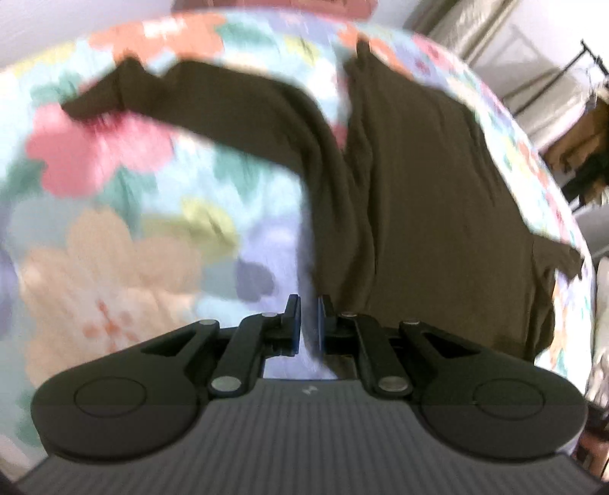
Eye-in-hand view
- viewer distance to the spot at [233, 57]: 287 mm
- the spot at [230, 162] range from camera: 224 mm
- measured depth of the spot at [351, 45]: 424 mm
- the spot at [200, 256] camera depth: 183 mm
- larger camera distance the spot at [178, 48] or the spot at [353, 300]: the spot at [178, 48]
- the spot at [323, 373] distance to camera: 174 mm
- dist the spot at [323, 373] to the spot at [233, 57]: 343 mm
